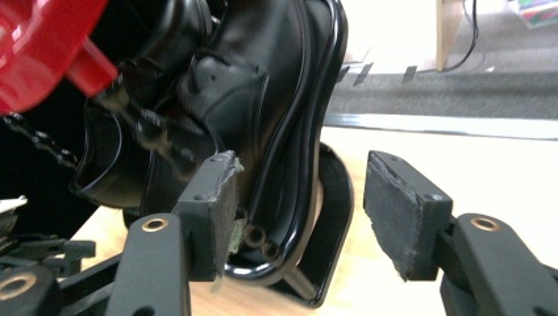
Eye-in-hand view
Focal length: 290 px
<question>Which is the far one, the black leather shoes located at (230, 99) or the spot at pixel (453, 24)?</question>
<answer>The spot at pixel (453, 24)</answer>
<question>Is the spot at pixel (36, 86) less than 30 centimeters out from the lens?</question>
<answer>Yep</answer>
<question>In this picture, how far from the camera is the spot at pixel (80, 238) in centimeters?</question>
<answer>55.8 centimeters</answer>
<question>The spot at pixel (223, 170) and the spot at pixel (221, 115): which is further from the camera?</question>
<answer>The spot at pixel (221, 115)</answer>
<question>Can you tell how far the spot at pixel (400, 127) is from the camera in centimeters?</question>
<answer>128.1 centimeters</answer>
